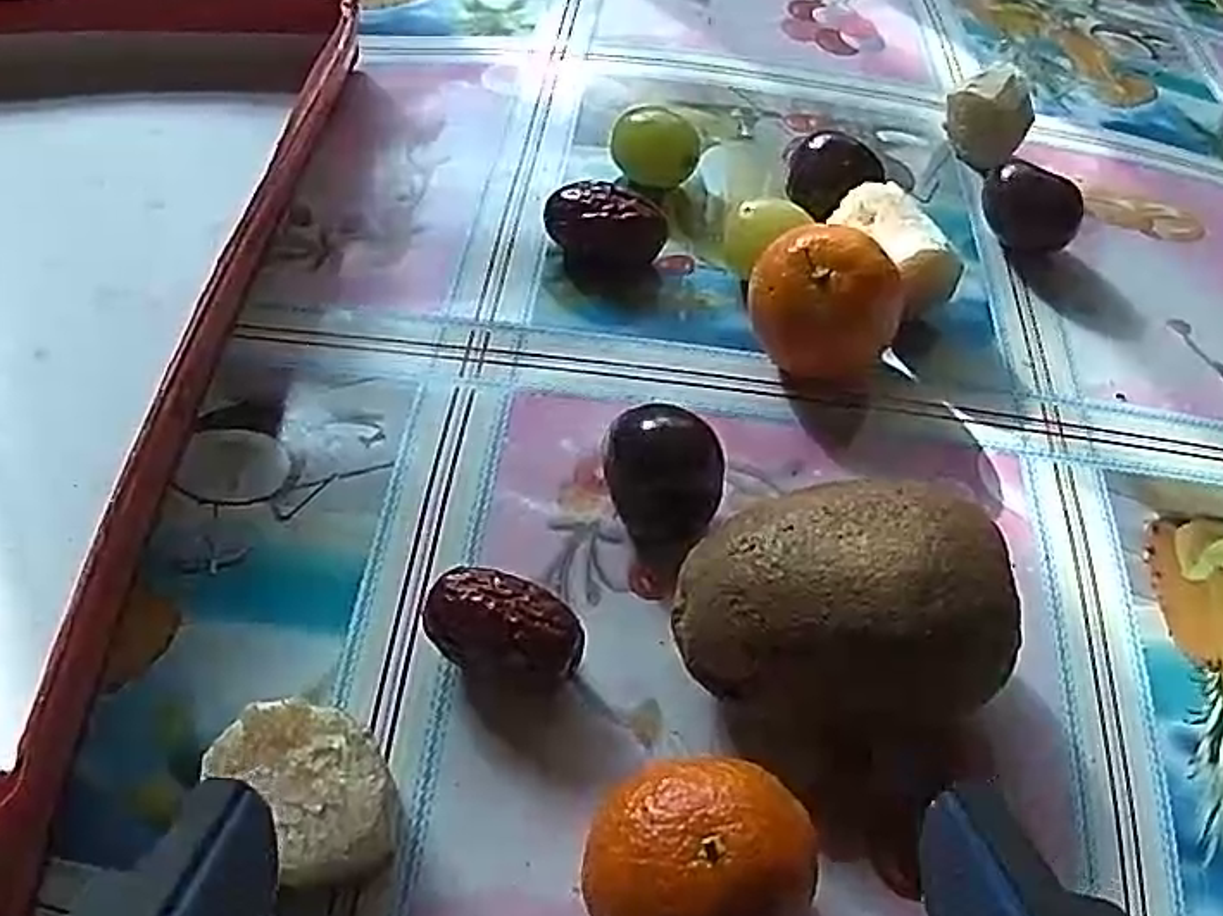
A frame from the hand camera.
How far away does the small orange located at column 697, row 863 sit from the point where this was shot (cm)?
The small orange located at column 697, row 863 sits about 14.7cm away.

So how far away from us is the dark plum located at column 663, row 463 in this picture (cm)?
20.7cm or so.

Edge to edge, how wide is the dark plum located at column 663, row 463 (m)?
Somewhere near 0.023m.

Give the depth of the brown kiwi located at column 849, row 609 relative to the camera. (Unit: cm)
That's 17.0cm.

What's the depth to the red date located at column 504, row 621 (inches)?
Roughly 7.3in.

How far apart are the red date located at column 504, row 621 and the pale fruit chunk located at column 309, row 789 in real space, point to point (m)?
0.045m or so.

